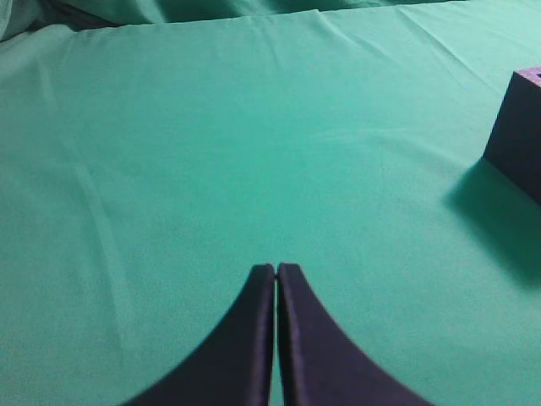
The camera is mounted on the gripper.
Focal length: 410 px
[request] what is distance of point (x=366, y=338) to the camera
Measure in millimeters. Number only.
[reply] 247
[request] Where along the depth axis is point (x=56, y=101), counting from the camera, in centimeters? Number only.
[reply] 45.8
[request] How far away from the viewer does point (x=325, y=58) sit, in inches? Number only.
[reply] 20.0
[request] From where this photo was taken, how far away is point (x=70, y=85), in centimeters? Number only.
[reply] 48.3
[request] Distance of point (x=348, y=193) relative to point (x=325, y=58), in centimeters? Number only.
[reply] 23.6
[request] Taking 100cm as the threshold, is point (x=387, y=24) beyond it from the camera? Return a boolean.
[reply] False
